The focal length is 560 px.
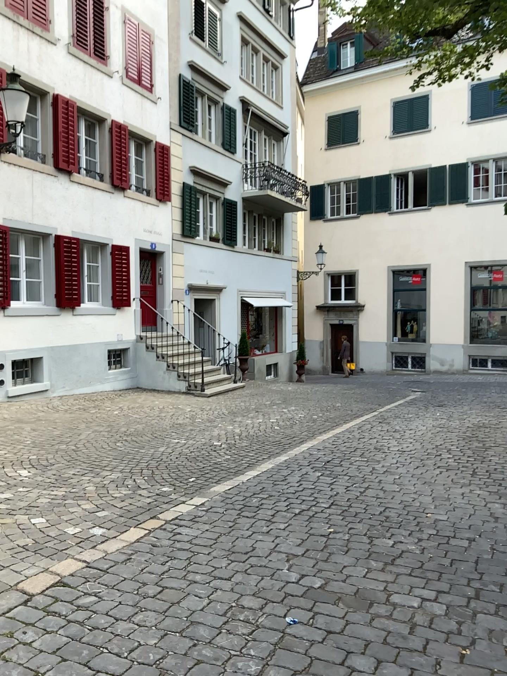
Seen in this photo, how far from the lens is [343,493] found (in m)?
4.66

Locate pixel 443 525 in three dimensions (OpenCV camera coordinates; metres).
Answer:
(1.32, 1.33, 3.94)

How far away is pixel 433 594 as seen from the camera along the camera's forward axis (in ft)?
9.61

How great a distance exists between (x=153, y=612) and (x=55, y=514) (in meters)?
1.59

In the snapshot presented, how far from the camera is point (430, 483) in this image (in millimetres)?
4934

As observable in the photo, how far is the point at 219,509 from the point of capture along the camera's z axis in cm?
426

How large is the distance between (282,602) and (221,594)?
0.32 meters

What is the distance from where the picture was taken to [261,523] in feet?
13.1

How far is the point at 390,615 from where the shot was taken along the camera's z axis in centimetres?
272

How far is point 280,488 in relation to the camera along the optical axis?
15.8 feet

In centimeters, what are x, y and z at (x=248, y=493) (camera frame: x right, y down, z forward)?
(-5, 131, 466)

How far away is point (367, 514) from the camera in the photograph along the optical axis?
13.6ft

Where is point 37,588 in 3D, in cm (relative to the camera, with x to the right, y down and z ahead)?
(-114, 133, 295)

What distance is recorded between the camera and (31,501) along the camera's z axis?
14.0 feet
